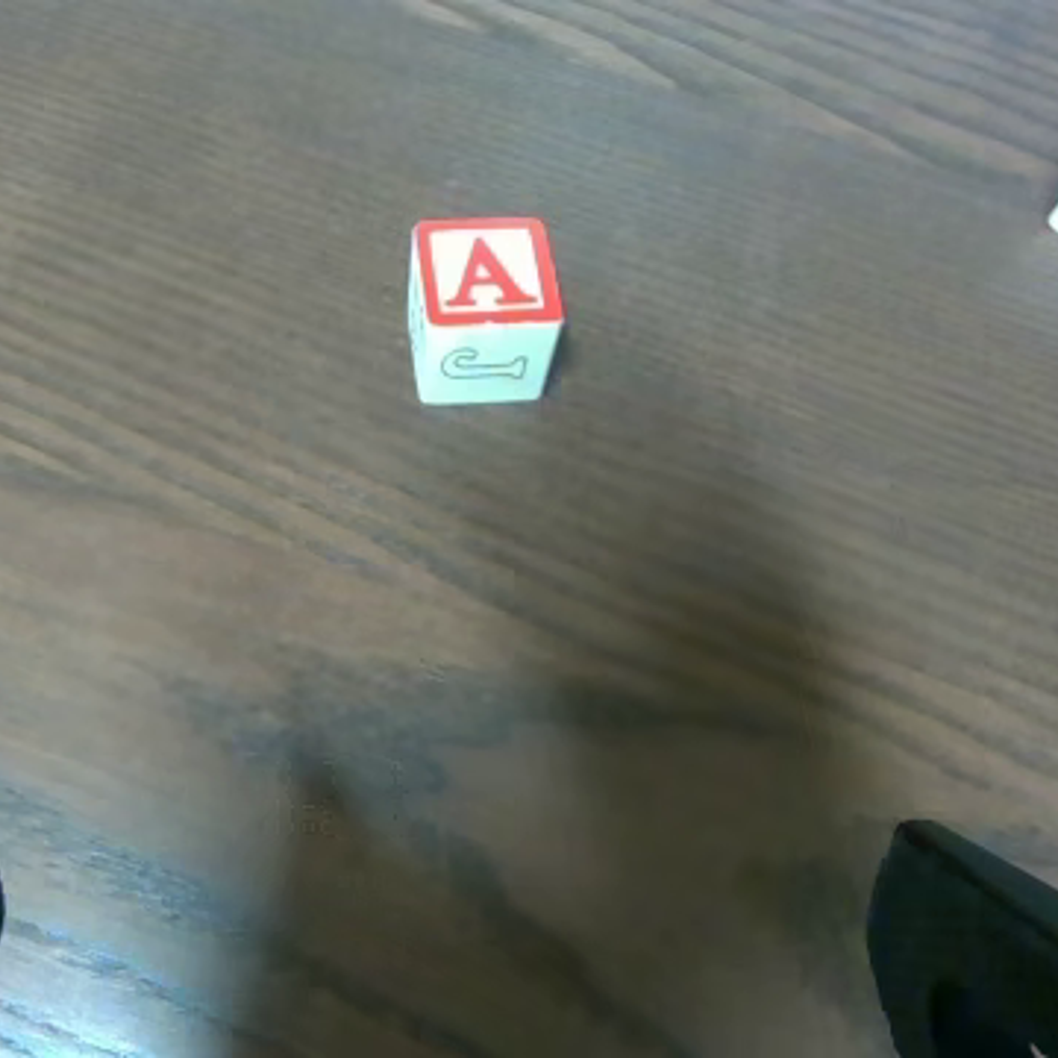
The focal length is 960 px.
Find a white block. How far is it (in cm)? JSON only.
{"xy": [483, 277], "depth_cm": 20.7}
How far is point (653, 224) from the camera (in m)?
0.257
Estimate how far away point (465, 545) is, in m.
0.212
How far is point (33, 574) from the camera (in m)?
0.202
